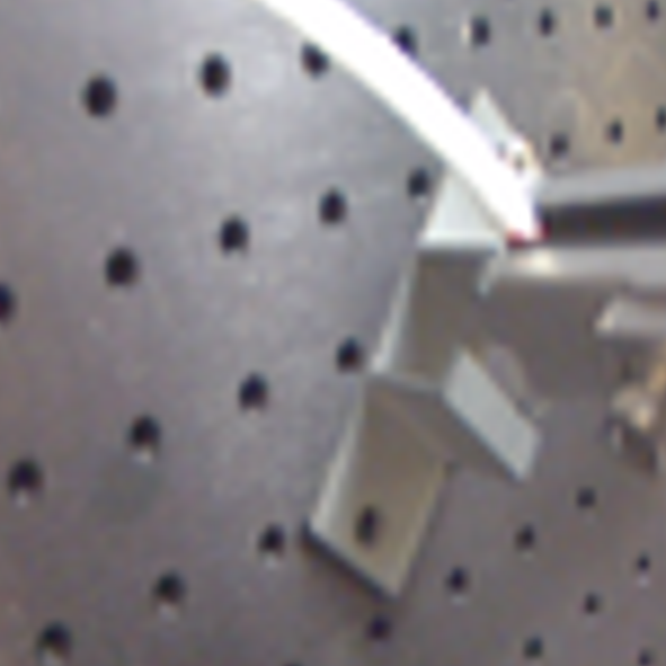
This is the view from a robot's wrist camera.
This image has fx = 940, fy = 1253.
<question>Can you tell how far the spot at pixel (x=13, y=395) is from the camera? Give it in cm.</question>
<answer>16.7 cm</answer>
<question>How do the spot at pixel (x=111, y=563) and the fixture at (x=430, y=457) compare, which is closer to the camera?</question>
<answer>the spot at pixel (x=111, y=563)</answer>
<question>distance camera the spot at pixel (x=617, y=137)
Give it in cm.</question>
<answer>26.9 cm</answer>
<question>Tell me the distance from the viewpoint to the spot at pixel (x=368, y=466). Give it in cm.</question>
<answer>21.3 cm</answer>
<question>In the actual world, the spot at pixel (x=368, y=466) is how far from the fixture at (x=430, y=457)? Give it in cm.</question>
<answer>1.9 cm</answer>
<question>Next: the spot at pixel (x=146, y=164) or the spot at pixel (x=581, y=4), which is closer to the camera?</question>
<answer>the spot at pixel (x=146, y=164)</answer>
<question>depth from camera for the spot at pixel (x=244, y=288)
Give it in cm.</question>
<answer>19.5 cm</answer>
